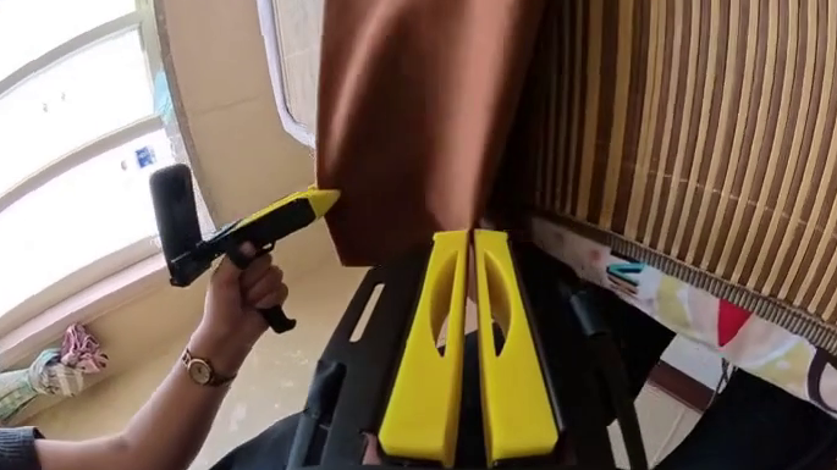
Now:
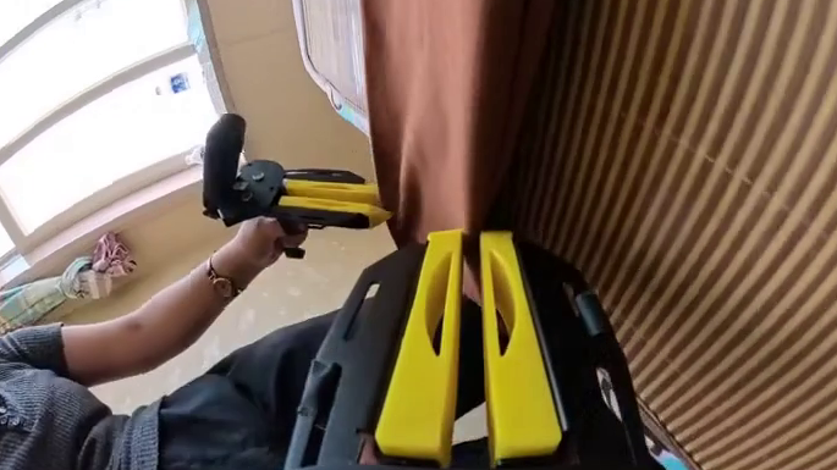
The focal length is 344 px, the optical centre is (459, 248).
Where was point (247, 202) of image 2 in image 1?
moved
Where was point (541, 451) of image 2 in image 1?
on the gripper
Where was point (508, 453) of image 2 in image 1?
on the gripper
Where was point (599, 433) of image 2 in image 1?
on the gripper
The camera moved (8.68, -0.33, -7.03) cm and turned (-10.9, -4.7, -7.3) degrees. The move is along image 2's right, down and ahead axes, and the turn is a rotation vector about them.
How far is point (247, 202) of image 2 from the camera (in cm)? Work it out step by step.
In image 1: it moved, so can't triangulate
Estimated depth ≈ 27.4 cm
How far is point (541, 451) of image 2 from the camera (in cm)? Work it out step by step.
In image 1: it moves with the camera, so can't triangulate
Estimated depth ≈ 5.9 cm
